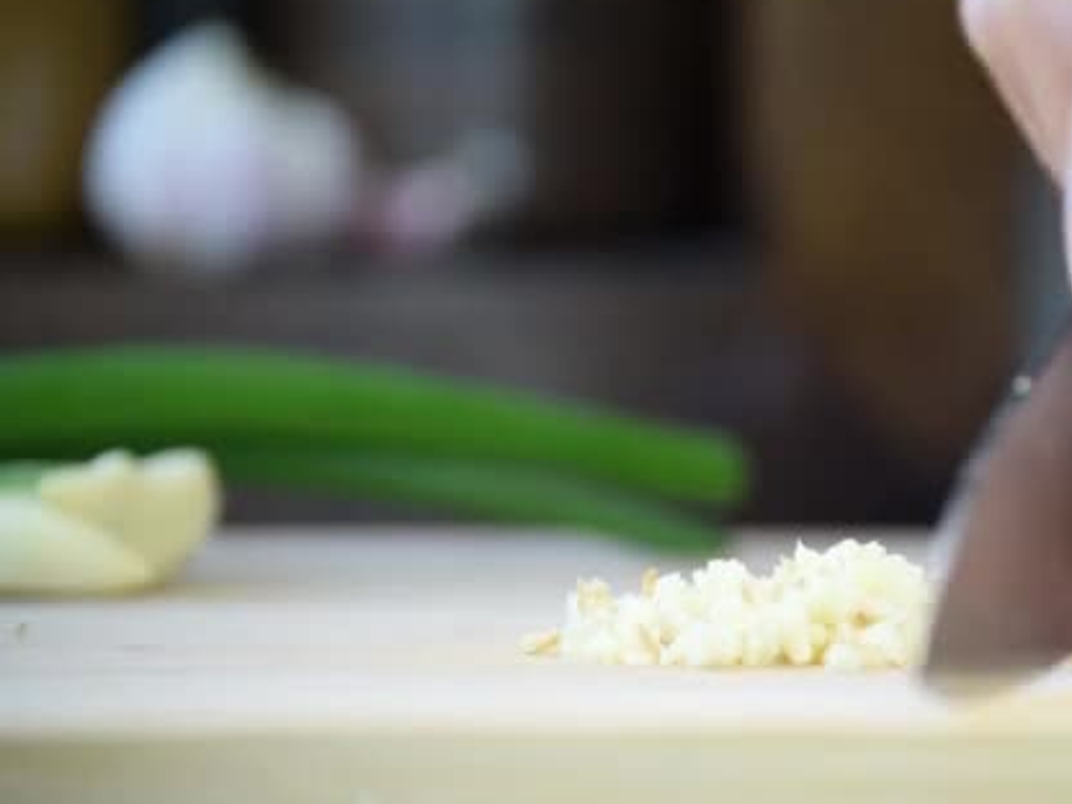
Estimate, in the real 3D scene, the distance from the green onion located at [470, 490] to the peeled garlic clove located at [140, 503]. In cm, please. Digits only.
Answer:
8.6
